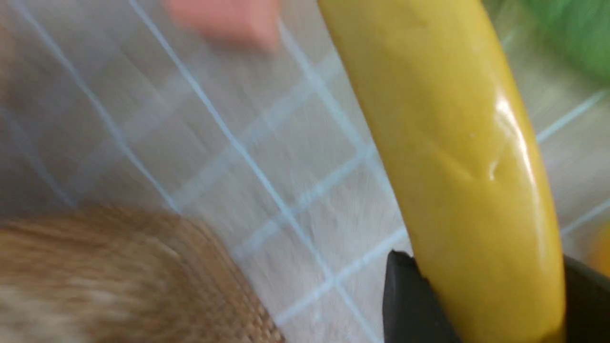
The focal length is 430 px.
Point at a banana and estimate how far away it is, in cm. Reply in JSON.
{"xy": [457, 142], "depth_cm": 8.6}
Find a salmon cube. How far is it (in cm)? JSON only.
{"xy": [224, 19], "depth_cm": 17.4}
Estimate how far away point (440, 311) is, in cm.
9.1
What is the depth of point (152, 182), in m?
0.230
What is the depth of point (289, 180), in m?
0.217
